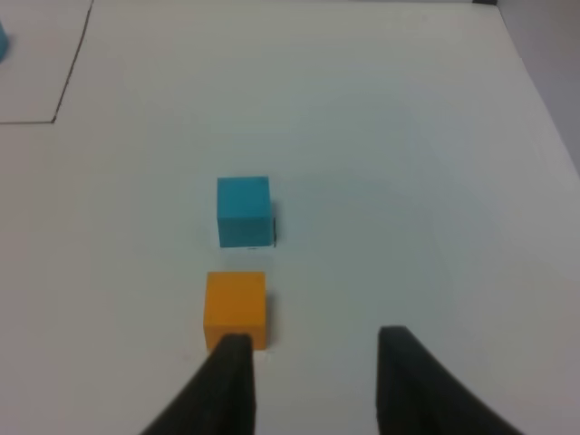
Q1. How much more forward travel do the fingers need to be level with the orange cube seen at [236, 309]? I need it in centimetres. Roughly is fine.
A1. Around 21 centimetres forward.

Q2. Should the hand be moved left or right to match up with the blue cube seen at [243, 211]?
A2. Left, no doubt.

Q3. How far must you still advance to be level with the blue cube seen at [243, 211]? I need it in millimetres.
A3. 276 millimetres in the pointing direction.

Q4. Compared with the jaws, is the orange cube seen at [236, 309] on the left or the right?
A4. For the orange cube seen at [236, 309], it's left.

